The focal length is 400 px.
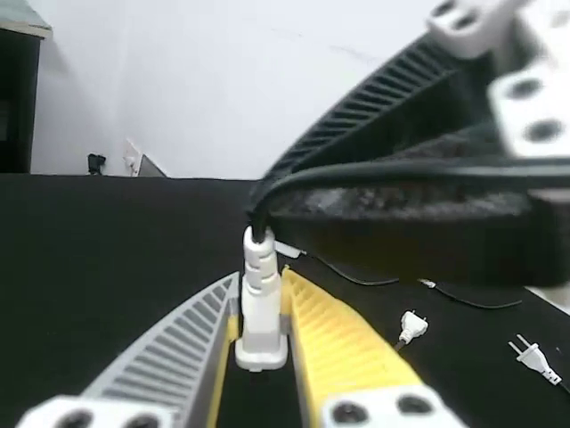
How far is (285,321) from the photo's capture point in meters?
0.12

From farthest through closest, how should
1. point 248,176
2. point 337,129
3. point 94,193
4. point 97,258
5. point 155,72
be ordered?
point 155,72 > point 248,176 > point 94,193 > point 97,258 > point 337,129

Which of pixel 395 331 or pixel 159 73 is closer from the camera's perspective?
pixel 395 331

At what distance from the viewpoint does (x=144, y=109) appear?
1040 mm

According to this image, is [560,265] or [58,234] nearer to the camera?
[560,265]

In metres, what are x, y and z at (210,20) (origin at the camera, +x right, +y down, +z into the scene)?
(-0.137, -0.400, 0.867)

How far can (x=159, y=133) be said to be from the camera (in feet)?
3.33

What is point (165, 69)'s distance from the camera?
97.3 cm

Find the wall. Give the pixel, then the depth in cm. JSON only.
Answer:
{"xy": [223, 80], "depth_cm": 86.1}

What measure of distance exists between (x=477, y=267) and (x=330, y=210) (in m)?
0.03

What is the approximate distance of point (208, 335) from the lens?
0.318ft

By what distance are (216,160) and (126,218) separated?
0.50 metres

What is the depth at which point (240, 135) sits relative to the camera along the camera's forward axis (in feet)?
2.79

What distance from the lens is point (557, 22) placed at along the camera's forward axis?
6.9 centimetres

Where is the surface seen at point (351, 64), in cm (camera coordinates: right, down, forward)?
(12.9, -24.3, 68.5)

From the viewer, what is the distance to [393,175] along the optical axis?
0.08 meters

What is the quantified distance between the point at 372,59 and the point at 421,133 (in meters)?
0.61

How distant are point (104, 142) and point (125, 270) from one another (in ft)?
3.05
